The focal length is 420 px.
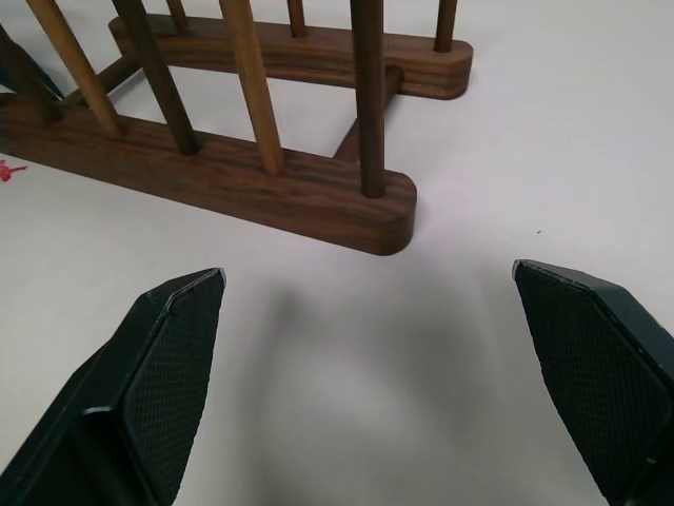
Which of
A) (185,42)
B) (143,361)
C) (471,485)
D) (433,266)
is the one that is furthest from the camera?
(185,42)

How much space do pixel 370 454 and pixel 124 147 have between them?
0.143 m

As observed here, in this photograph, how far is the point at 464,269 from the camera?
0.137 metres

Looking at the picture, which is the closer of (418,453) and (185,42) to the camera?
(418,453)

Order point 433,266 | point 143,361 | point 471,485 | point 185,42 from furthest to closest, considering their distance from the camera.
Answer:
1. point 185,42
2. point 433,266
3. point 471,485
4. point 143,361

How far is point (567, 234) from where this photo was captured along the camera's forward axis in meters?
0.141

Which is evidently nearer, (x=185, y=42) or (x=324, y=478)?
(x=324, y=478)

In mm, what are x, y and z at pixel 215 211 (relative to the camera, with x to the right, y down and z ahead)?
(-47, -17, 167)

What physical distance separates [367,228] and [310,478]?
0.244 feet

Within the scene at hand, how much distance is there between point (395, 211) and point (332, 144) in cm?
6.7

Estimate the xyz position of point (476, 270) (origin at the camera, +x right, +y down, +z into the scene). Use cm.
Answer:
(4.7, 0.6, 13.6)

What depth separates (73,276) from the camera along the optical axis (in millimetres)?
152

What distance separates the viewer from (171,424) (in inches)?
2.73

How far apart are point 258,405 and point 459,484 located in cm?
5.5

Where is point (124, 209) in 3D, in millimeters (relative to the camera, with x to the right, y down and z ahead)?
(-87, -18, 174)

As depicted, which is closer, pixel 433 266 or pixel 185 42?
pixel 433 266

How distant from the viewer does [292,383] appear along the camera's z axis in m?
0.119

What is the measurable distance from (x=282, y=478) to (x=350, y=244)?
0.076 m

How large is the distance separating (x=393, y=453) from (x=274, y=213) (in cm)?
8.8

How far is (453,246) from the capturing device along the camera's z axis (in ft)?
0.473

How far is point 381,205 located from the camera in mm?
134

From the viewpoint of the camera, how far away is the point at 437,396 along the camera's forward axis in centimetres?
11.3

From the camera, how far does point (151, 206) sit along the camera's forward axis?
0.174m
